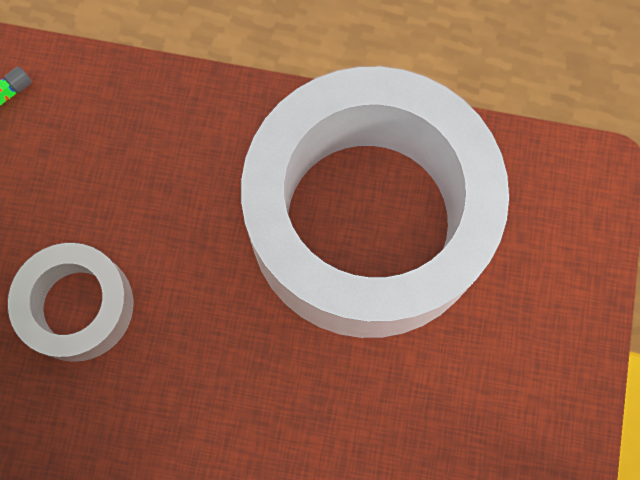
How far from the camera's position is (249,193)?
33.5 centimetres

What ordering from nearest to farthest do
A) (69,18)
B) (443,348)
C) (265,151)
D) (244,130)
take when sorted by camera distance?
1. (265,151)
2. (443,348)
3. (244,130)
4. (69,18)

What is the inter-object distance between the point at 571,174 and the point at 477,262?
0.093 meters

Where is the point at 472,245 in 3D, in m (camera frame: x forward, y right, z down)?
(0.330, 0.062, 0.002)

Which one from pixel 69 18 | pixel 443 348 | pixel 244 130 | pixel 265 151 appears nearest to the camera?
pixel 265 151

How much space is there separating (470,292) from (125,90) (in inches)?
7.67

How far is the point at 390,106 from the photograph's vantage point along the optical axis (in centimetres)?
34.6

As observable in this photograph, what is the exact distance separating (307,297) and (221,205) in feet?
0.273

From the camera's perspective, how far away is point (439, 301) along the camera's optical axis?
12.74 inches

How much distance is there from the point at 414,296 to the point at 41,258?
0.544ft

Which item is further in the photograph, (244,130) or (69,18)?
(69,18)

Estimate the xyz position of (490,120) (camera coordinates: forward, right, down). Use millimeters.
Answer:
(396, 84, -59)

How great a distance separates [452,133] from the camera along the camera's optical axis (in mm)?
342

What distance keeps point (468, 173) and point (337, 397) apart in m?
0.115

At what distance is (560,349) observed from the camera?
367 mm

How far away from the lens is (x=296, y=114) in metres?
0.344

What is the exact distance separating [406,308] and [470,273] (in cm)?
3.0

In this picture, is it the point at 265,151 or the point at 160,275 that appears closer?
the point at 265,151

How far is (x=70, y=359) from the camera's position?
0.357 m

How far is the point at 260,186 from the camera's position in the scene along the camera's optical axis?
33.6cm

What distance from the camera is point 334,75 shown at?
34.9cm

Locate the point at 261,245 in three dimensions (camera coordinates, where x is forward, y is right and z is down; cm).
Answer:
(32.9, -2.4, 0.2)
